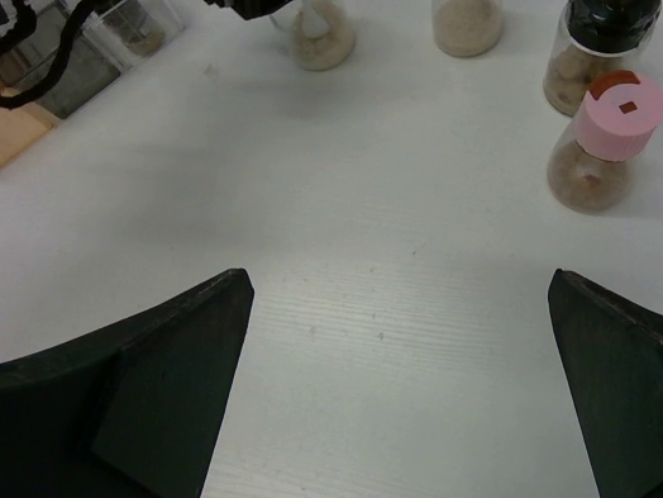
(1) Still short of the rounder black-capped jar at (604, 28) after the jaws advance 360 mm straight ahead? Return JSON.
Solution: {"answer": false}
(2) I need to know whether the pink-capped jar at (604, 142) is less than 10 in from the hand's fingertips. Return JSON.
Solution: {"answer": true}
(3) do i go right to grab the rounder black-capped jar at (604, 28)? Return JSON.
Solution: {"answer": true}
